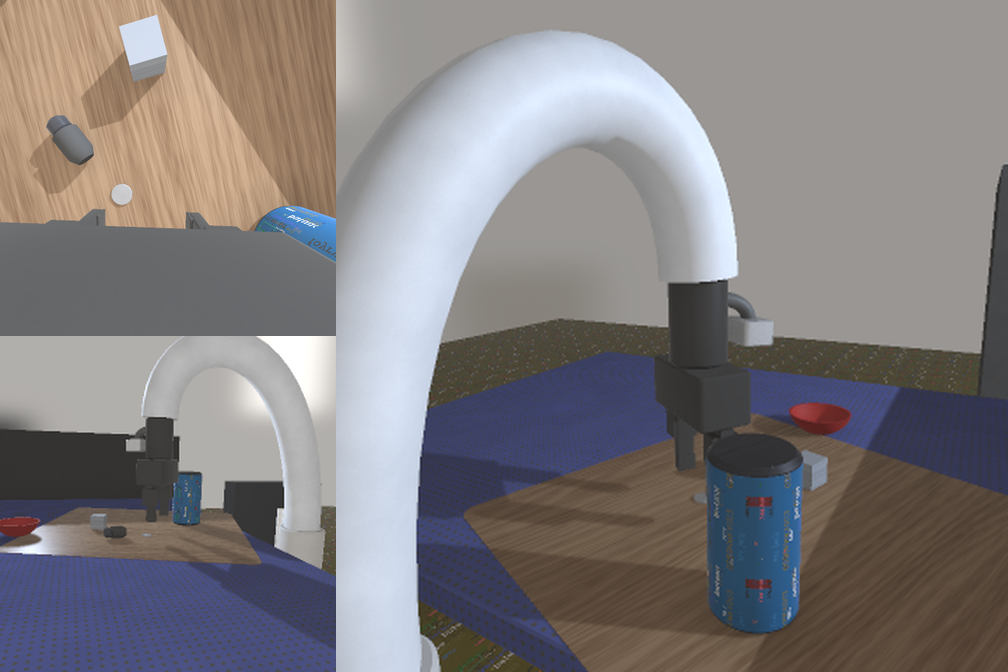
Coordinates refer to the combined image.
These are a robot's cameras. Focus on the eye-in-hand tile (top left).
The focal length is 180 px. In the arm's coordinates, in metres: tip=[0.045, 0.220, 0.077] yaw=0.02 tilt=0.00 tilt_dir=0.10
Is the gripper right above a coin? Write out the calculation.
Coin: at (122, 194)
Spot straight below the gripper: (146, 209)
Gap right in the image: about -0.023 m
Gap up in the image: about 0.014 m
Image right, in the arm's axes = (cos(yaw), sin(yaw)) = (cos(0.02), sin(0.02)) = (1.000, 0.020)
Image up, in the arm's axes = (-sin(yaw), cos(yaw)) = (-0.020, 1.000)
Move = gap right * image right + gap up * image up = -0.023 * (1.000, 0.020) + 0.014 * (-0.020, 1.000) = (-0.023, 0.014) m
New position = tip + move = (0.045, 0.220) + (-0.023, 0.014) = (0.022, 0.234) m
Distance to move = sqrt((-0.023)^2 + 0.014^2) = 0.027 m
Lined up (within 0.02 m)? 0.027 >= 0.02, so no
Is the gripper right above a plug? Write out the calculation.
Plug: at (70, 140)
Spot straight below the gripper: (146, 209)
Gap right in the image: about -0.061 m
Gap up in the image: about 0.061 m
Image right, in the arm's axes = (cos(yaw), sin(yaw)) = (cos(0.02), sin(0.02)) = (1.000, 0.020)
Image up, in the arm's axes = (-sin(yaw), cos(yaw)) = (-0.020, 1.000)
Move = gap right * image right + gap up * image up = -0.061 * (1.000, 0.020) + 0.061 * (-0.020, 1.000) = (-0.062, 0.060) m
New position = tip + move = (0.045, 0.220) + (-0.062, 0.060) = (-0.017, 0.280) m
Distance to move = sqrt((-0.062)^2 + 0.060^2) = 0.086 m
Lined up (within 0.02 m)? 0.086 >= 0.02, so no
